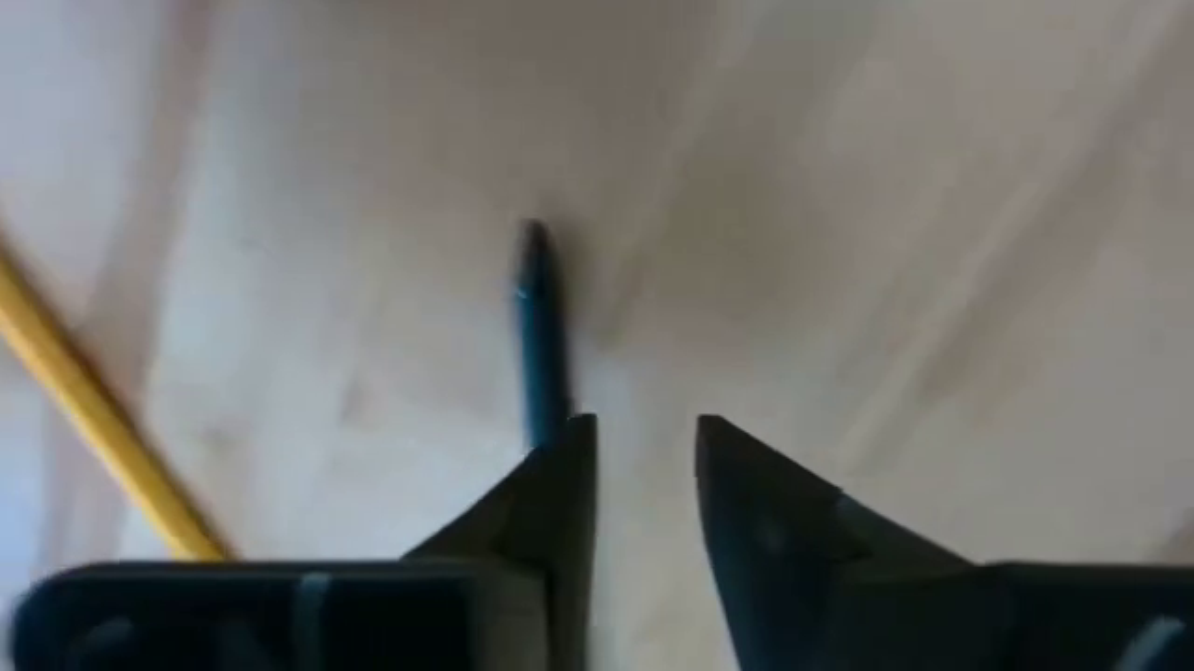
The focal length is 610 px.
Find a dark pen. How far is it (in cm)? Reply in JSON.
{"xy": [538, 325], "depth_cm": 12.5}
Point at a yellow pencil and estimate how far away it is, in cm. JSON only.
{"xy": [94, 420], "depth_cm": 14.2}
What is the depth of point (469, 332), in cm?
12.8
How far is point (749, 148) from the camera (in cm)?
10.9
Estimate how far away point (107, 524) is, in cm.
15.7
